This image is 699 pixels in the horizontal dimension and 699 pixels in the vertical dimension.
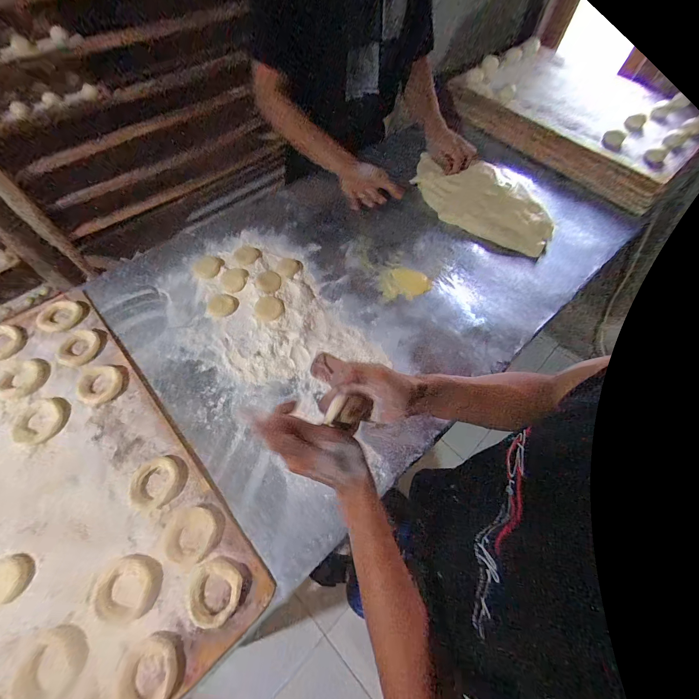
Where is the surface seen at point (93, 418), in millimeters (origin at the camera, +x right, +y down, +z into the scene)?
(-383, 103, 474)

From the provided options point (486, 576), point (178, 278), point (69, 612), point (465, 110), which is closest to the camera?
point (486, 576)

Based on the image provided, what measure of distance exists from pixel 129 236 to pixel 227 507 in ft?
5.167

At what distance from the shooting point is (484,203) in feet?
2.323

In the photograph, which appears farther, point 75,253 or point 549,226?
point 75,253

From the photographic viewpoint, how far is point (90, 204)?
1313 millimetres

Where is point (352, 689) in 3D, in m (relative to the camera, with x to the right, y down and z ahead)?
(0.012, 1.134, 1.060)

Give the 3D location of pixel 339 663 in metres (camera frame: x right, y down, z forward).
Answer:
(-0.032, 1.055, 1.066)

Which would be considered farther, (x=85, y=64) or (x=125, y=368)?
(x=85, y=64)

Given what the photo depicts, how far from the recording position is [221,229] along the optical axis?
2.212 ft

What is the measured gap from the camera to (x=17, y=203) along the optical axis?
3.776 ft

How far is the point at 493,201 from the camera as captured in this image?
710mm

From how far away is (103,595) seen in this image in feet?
1.242

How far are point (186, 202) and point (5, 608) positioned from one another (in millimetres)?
1685

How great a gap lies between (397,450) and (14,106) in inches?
59.03

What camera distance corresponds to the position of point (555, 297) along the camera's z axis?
61.0cm

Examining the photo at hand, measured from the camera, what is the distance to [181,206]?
161.3cm

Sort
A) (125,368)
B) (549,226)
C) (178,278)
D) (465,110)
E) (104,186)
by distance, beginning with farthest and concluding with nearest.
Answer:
(104,186) > (465,110) > (549,226) > (178,278) > (125,368)

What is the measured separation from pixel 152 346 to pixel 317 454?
1.307ft

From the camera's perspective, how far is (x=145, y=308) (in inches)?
22.66

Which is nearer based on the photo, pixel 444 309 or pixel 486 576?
pixel 486 576

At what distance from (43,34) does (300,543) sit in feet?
5.065

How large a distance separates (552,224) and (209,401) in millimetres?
791
